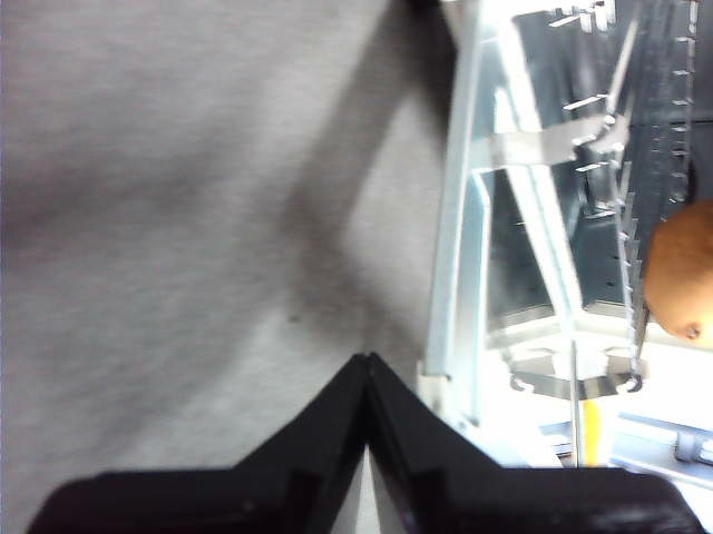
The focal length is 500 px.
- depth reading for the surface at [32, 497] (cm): 12
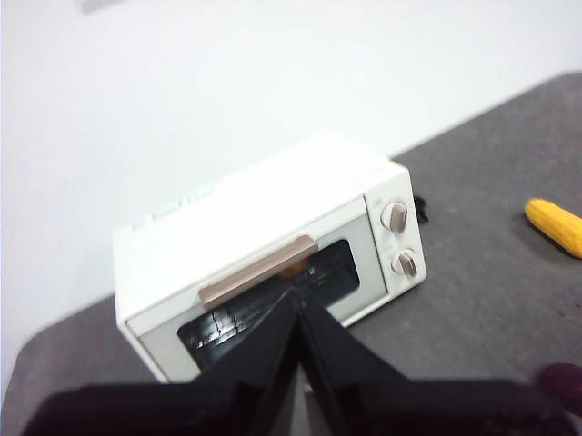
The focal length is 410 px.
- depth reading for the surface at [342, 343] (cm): 9
